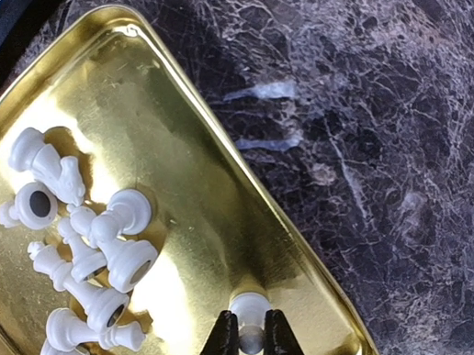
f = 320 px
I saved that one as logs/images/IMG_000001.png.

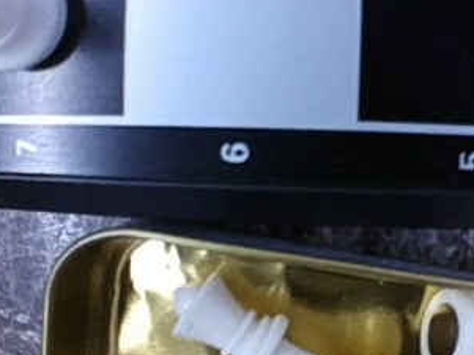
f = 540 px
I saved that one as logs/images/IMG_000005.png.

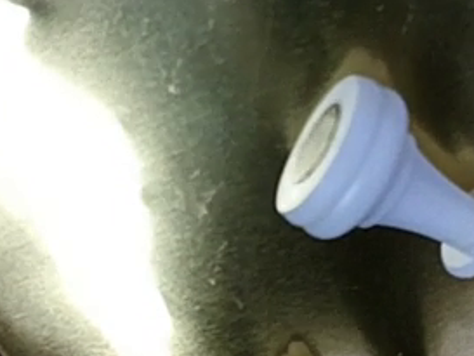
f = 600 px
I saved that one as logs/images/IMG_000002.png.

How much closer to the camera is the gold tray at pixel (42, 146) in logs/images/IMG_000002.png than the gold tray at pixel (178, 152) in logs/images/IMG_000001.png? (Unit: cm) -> 2.0
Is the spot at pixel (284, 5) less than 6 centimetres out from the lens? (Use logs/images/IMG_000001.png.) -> no
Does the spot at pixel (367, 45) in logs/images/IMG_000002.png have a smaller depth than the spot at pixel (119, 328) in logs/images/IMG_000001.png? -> yes
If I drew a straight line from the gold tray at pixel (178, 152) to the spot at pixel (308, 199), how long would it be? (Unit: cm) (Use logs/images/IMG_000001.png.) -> 4.6
